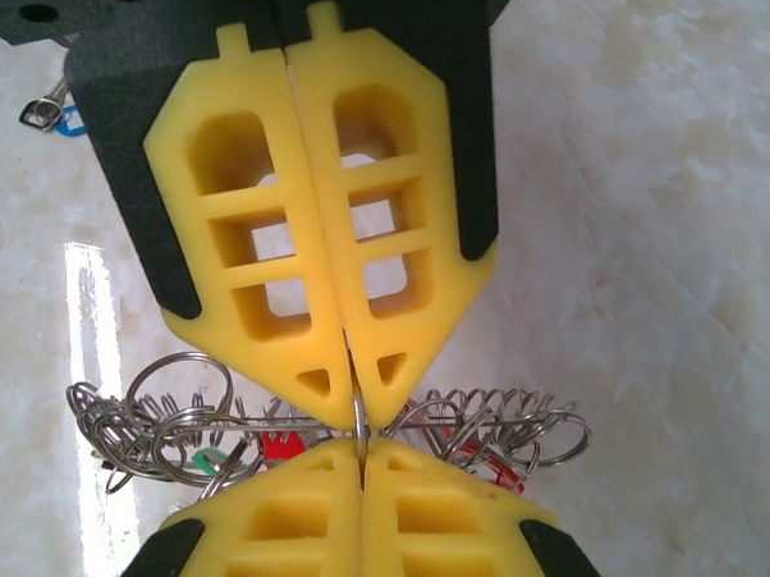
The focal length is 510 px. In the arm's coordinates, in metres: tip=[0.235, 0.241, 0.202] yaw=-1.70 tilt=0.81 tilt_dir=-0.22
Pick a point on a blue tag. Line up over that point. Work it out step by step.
Blue tag: pixel (69, 126)
Going straight down, the gripper lands at: (329, 463)
Gap right in the picture ≈ -0.168 m
Gap up in the picture ≈ 0.201 m
Picture right, in the arm's axes = (cos(yaw), sin(yaw)) = (cos(-1.70), sin(-1.70)) = (-0.129, -0.992)
Picture up, in the arm's axes = (-sin(yaw), cos(yaw)) = (0.992, -0.129)
Move = gap right * picture right + gap up * picture up = -0.168 * (-0.129, -0.992) + 0.201 * (0.992, -0.129) = (0.221, 0.141) m
New position = tip + move = (0.235, 0.241) + (0.221, 0.141) = (0.456, 0.382) m
Distance to move = sqrt(0.221^2 + 0.141^2) = 0.262 m
Already lined up (within 0.02 m)? 0.262 >= 0.02, so no
